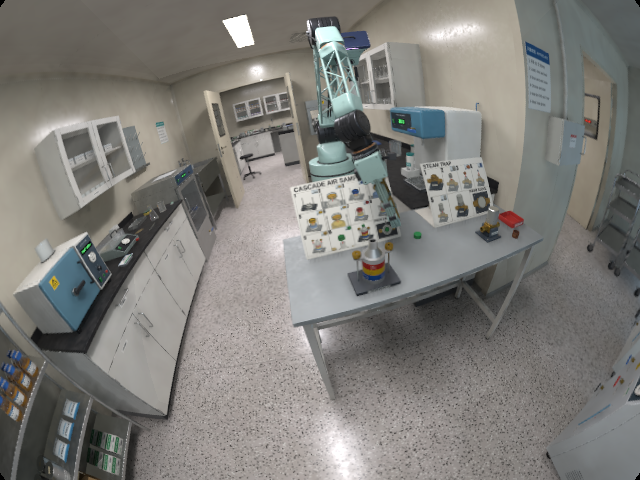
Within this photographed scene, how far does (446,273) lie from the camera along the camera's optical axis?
76.6 cm

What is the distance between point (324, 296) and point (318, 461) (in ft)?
3.207

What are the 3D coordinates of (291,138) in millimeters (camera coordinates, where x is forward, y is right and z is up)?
(5386, -689, 2453)

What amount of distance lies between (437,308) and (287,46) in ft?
13.957

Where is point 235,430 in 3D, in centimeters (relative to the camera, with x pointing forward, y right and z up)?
(104.6, -50.6, -114.1)

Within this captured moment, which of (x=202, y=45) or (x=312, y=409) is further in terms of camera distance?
(x=202, y=45)

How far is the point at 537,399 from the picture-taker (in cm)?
77.7

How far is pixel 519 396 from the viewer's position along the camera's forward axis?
33.64 inches

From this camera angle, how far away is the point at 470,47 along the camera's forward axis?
970 millimetres

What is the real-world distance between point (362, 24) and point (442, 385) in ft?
12.382

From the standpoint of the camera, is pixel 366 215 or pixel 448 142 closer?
pixel 366 215

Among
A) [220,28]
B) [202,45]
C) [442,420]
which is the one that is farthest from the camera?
[202,45]

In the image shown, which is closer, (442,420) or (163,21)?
(442,420)

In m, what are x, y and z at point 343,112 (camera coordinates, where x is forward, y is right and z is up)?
(0.641, 0.070, 0.381)

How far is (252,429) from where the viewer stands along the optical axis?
105.4cm

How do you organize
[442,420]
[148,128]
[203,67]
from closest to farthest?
[442,420], [148,128], [203,67]

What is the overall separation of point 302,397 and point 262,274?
1320mm

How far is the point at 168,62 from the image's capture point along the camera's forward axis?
2.056 meters

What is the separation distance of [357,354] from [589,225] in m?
3.630

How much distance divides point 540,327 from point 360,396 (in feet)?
4.760

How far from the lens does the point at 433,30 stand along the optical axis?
118.9cm

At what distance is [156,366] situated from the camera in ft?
3.763

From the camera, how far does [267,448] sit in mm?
950
